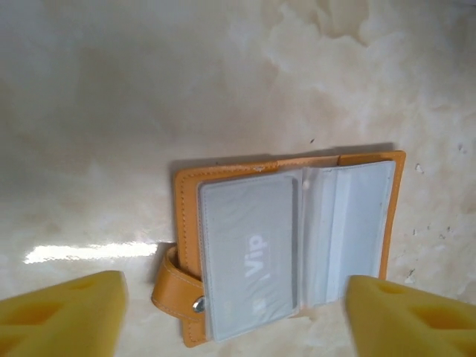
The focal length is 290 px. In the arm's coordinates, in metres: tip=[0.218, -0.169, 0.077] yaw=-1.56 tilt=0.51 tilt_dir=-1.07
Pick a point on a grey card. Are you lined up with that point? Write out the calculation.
Grey card: pixel (248, 223)
Going straight down, the gripper lands at: (182, 225)
Error right in the image ≈ 0.035 m
Error up in the image ≈ -0.002 m
Image right, in the arm's axes = (cos(yaw), sin(yaw)) = (cos(-1.56), sin(-1.56)) = (0.011, -1.000)
Image up, in the arm's axes = (-sin(yaw), cos(yaw)) = (1.000, 0.011)
Move = error right × image right + error up × image up = 0.035 × (0.011, -1.000) + (-0.002) × (1.000, 0.011) = (-0.002, -0.035) m
New position = tip + move = (0.218, -0.169) + (-0.002, -0.035) = (0.216, -0.204) m
Length of the move = √((-0.002)² + (-0.035)²) = 0.035 m
Lined up (within 0.02 m)? 0.035 ≥ 0.02, so no
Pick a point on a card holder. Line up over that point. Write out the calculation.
Card holder: pixel (336, 193)
Going straight down, the gripper lands at: (182, 225)
Error right in the image ≈ 0.093 m
Error up in the image ≈ 0.008 m
Image right, in the arm's axes = (cos(yaw), sin(yaw)) = (cos(-1.56), sin(-1.56)) = (0.011, -1.000)
Image up, in the arm's axes = (-sin(yaw), cos(yaw)) = (1.000, 0.011)
Move = error right × image right + error up × image up = 0.093 × (0.011, -1.000) + 0.008 × (1.000, 0.011) = (0.009, -0.093) m
New position = tip + move = (0.218, -0.169) + (0.009, -0.093) = (0.227, -0.262) m
Length of the move = √(0.009² + (-0.093)²) = 0.093 m
Lined up already (within 0.02 m)? 0.093 ≥ 0.02, so no
